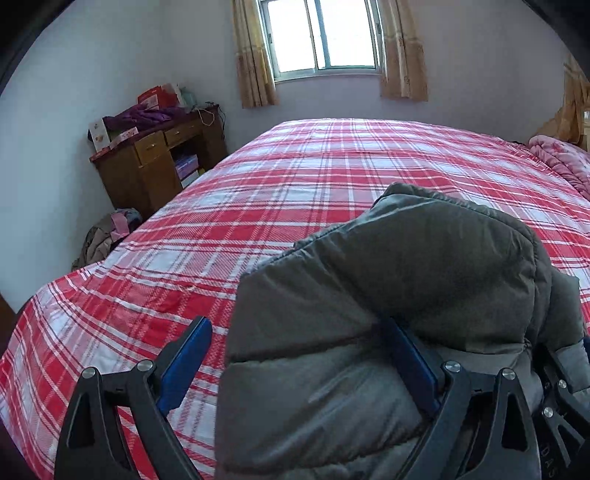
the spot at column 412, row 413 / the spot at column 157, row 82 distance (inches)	106.1
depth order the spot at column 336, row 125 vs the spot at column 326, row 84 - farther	spot at column 326, row 84
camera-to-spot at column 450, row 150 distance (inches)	20.8
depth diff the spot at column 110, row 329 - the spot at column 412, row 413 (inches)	5.1
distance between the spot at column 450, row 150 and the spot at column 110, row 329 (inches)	34.5
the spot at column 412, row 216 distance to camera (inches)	3.6
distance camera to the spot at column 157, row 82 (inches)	57.5
